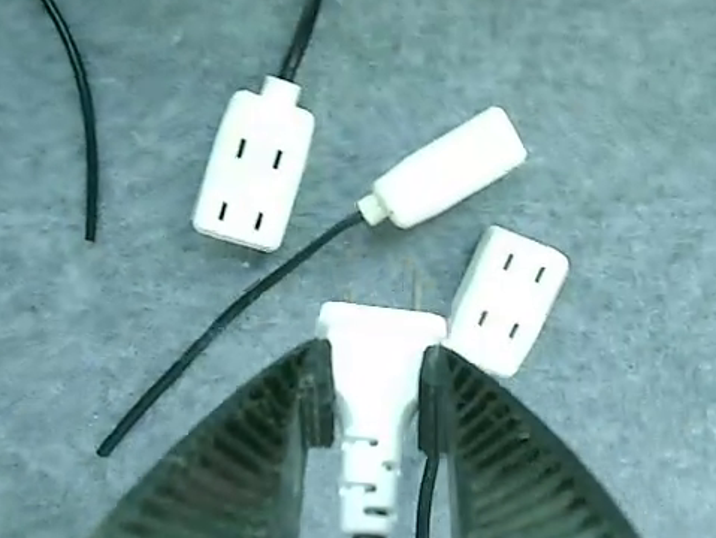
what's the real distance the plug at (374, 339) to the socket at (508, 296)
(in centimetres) 11.0
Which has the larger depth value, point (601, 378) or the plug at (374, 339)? point (601, 378)
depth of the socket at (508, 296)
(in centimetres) 23.2
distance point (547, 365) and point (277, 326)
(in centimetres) 10.3
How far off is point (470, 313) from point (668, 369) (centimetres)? 8.7
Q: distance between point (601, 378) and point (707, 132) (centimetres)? 10.2
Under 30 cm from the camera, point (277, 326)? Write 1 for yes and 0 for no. 1
